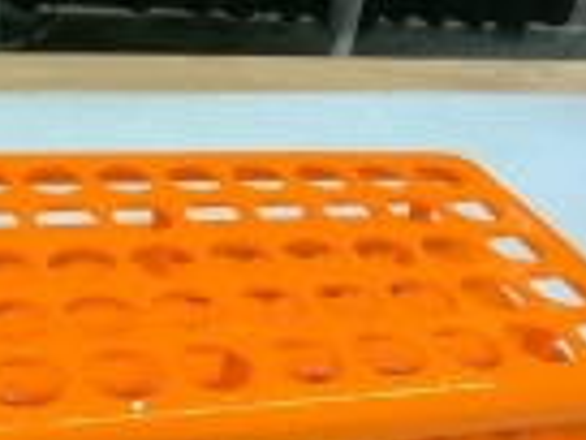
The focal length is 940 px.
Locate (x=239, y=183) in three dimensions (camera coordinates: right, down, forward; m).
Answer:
(-0.018, -0.012, 0.302)

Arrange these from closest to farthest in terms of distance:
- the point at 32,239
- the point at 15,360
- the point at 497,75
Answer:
the point at 15,360, the point at 32,239, the point at 497,75

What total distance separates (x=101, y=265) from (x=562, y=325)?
0.409ft

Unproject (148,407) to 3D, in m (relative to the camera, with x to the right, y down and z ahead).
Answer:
(-0.032, 0.041, 0.203)

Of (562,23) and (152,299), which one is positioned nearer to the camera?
(152,299)

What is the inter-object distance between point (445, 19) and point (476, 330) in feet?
8.29

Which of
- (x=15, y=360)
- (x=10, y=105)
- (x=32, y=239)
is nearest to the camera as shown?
(x=15, y=360)

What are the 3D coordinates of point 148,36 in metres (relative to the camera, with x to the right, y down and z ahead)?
(-0.343, -0.432, 2.176)

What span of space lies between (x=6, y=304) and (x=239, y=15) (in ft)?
7.29

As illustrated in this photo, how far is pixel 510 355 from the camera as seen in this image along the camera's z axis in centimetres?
25.0

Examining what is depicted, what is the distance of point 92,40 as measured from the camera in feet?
6.87

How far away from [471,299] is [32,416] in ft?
0.42

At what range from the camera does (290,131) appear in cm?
45.6

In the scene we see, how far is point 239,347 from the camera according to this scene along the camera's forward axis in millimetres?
228

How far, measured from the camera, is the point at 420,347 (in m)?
0.24

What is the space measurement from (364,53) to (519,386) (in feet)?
7.29

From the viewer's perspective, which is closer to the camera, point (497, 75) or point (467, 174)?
point (467, 174)

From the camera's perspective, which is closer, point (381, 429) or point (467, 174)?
point (381, 429)

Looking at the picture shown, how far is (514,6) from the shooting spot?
2.75 m

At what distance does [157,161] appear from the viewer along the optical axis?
0.987ft

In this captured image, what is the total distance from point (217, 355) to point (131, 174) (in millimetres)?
89

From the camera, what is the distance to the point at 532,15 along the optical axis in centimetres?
280.2

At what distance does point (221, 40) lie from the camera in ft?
7.36
